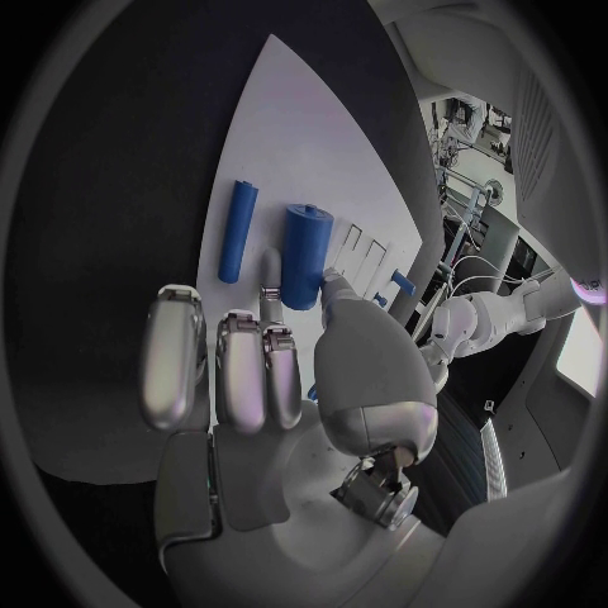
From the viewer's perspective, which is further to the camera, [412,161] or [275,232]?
[412,161]

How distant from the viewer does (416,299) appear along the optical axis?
55.5 cm

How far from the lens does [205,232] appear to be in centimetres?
9.0

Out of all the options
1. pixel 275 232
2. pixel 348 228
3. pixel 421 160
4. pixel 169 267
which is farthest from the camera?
pixel 421 160

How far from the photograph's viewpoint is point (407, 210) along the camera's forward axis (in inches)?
8.44

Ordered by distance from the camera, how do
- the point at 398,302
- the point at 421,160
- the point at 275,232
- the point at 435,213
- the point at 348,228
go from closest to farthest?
the point at 275,232 < the point at 348,228 < the point at 421,160 < the point at 435,213 < the point at 398,302

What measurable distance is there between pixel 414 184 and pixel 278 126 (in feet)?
0.761

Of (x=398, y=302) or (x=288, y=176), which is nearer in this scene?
(x=288, y=176)

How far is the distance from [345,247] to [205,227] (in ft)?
0.393

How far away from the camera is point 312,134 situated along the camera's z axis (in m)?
0.096

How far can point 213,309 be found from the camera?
0.118 metres

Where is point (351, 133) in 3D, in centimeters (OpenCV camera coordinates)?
(4.3, -11.1, 11.0)

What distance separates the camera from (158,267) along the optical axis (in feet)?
0.280

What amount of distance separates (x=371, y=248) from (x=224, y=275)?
0.146m

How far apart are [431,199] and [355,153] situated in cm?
26.6

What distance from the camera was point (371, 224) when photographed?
0.579ft

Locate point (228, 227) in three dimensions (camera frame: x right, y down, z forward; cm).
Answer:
(-4.0, -3.4, 8.8)

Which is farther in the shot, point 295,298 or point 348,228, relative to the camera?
point 348,228

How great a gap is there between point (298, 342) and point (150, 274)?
0.494 feet

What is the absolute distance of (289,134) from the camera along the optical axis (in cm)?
8.8

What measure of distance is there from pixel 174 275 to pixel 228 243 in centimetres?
4.4

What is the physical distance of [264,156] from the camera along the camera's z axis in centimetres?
8.8

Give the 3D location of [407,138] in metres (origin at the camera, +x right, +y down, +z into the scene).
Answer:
(0.134, -0.164, 0.149)
